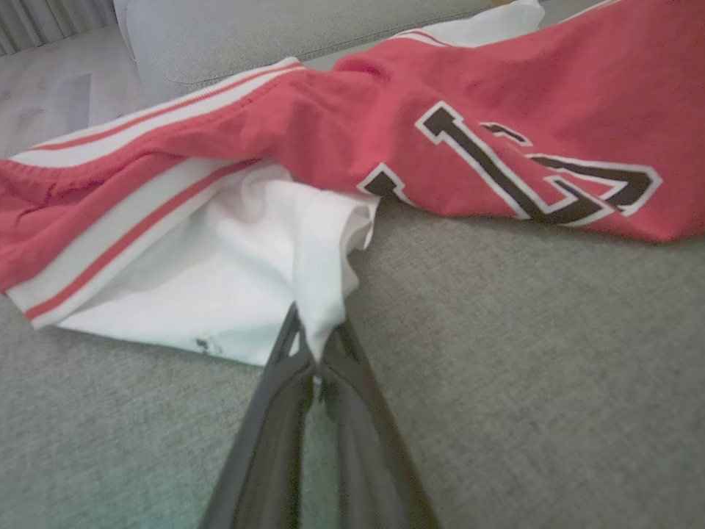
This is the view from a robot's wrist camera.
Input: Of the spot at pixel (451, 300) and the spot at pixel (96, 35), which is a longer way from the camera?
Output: spot at pixel (96, 35)
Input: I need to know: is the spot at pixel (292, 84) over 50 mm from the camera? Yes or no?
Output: Yes.
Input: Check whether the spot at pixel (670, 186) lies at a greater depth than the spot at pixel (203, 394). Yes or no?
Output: Yes.
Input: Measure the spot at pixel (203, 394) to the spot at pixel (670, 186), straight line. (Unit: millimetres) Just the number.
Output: 160
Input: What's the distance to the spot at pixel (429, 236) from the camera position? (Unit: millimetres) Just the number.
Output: 131
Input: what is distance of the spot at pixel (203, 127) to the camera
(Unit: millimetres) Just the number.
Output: 117
